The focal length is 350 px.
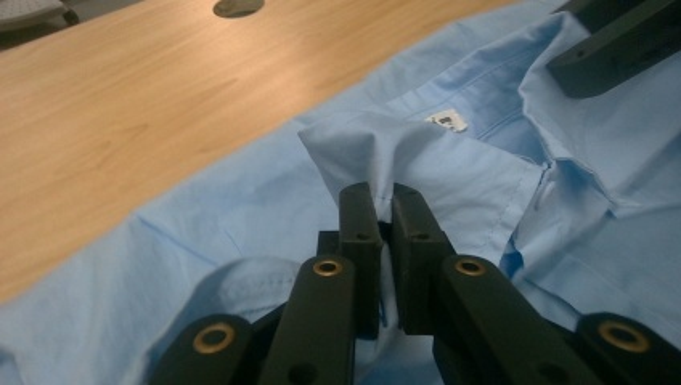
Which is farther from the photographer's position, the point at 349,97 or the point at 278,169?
the point at 349,97

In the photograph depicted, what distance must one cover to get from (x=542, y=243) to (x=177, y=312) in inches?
5.87

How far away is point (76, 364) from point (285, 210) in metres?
0.105

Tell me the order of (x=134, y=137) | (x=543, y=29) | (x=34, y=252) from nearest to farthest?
(x=543, y=29) < (x=34, y=252) < (x=134, y=137)

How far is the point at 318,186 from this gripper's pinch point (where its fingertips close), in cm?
7.6

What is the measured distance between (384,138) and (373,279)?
41 mm

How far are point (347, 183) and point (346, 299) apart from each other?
56 mm

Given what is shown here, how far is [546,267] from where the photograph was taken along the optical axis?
0.487 ft

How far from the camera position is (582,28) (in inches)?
5.14

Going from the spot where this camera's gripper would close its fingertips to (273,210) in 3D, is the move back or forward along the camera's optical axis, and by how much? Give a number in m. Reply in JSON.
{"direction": "forward", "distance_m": 0.067}

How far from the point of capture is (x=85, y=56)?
29.4cm

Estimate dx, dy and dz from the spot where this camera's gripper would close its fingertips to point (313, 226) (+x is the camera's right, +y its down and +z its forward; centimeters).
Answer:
(-2.3, 1.0, 6.1)

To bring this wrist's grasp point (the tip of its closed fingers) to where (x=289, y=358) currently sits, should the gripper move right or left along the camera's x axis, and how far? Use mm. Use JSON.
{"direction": "left", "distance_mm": 17}

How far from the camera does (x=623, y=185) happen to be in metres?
0.161

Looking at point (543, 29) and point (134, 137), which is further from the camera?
point (134, 137)

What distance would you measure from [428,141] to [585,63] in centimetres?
6.7

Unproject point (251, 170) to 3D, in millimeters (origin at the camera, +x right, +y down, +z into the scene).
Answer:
(-50, -12, 193)

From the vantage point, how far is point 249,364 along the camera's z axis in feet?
0.182

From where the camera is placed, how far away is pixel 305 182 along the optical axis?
188 millimetres

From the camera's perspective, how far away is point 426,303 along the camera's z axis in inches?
2.98

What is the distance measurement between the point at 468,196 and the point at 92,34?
37.0 cm

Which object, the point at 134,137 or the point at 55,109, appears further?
the point at 55,109

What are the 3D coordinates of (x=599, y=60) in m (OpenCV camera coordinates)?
(0.088, -0.045, 0.117)

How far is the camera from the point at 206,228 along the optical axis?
17.7 centimetres

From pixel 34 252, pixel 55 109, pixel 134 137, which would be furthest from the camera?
pixel 55 109

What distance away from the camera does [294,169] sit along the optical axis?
192 millimetres

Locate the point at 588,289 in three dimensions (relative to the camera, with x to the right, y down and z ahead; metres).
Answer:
(0.103, 0.040, 0.144)
